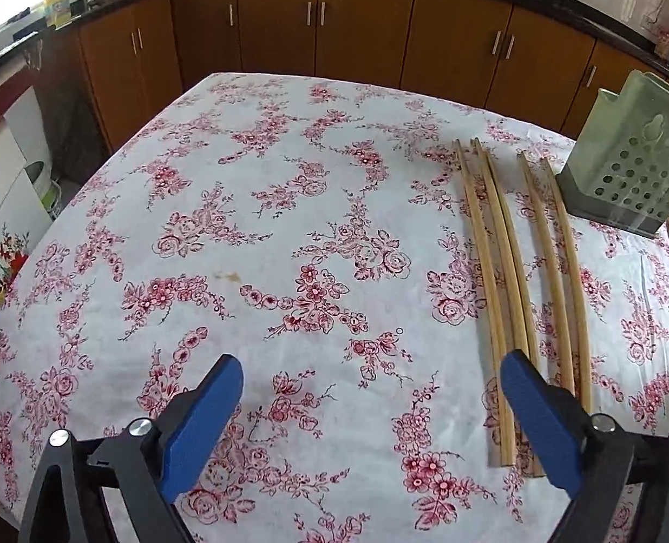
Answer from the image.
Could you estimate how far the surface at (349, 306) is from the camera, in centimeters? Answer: 17.4 cm
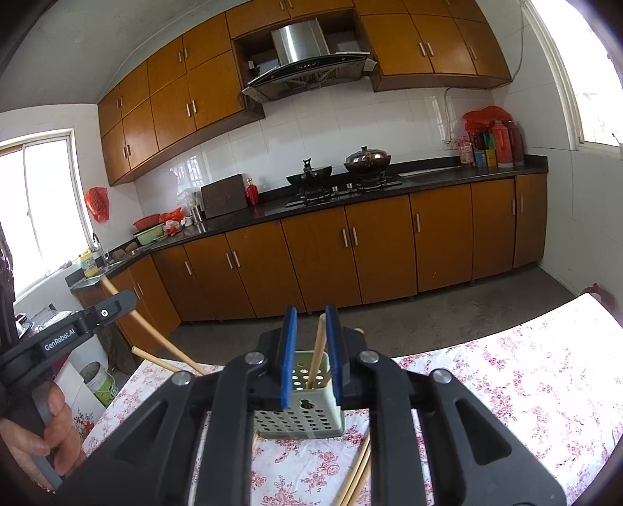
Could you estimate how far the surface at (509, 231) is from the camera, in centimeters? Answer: 115.1 cm
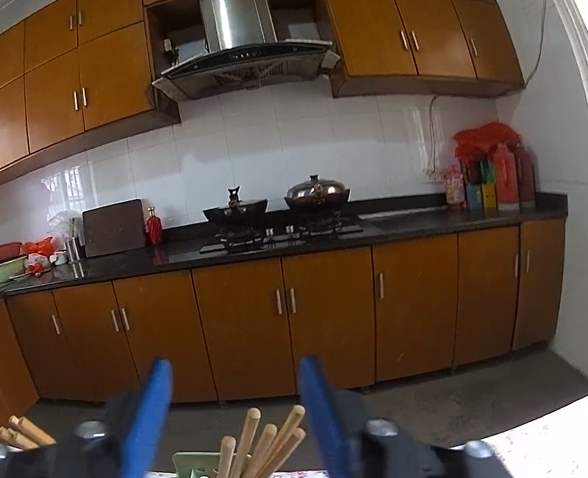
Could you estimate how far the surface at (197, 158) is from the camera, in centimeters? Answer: 180.9 cm
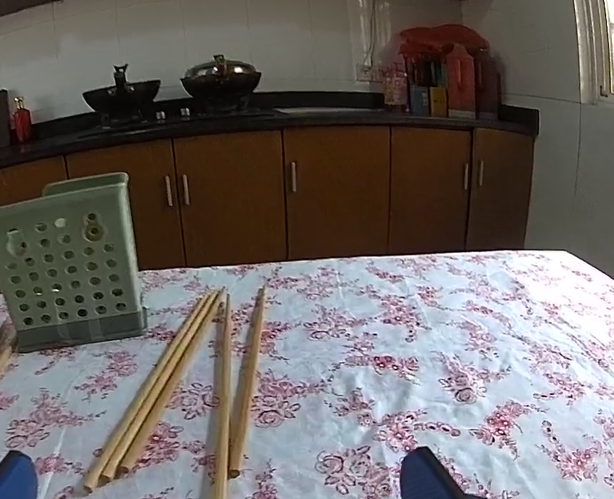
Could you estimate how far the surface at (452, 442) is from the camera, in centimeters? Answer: 25.0 cm
